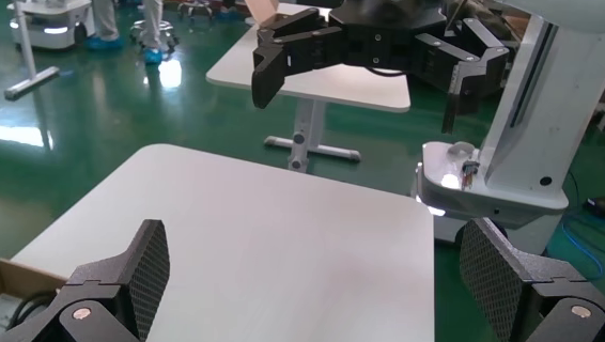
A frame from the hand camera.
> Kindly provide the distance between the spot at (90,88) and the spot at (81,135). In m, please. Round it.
About 0.7 metres.
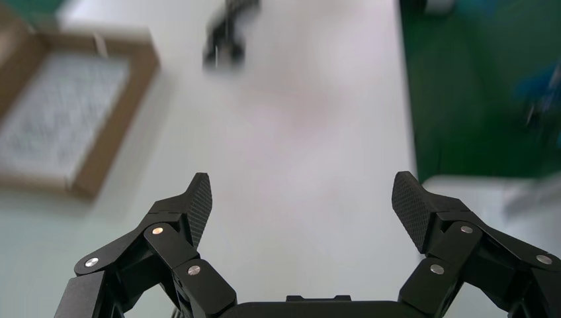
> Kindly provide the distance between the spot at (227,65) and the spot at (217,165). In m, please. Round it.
About 0.2 metres.
